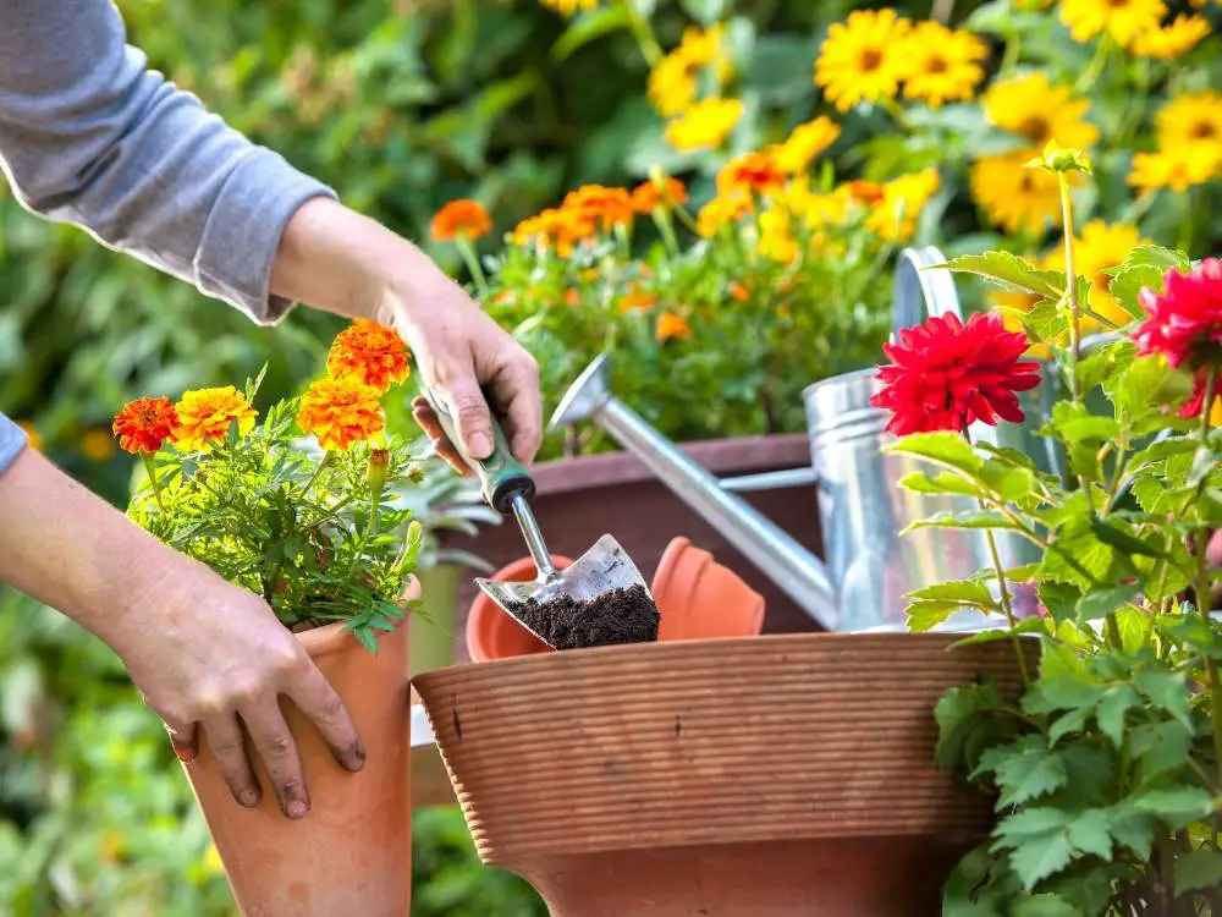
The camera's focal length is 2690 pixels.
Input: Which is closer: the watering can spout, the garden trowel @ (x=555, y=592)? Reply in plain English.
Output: Pretty sure it's the garden trowel.
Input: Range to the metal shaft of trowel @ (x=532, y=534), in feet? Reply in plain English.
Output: It's 6.7 ft away.
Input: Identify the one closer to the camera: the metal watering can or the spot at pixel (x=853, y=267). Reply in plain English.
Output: the metal watering can
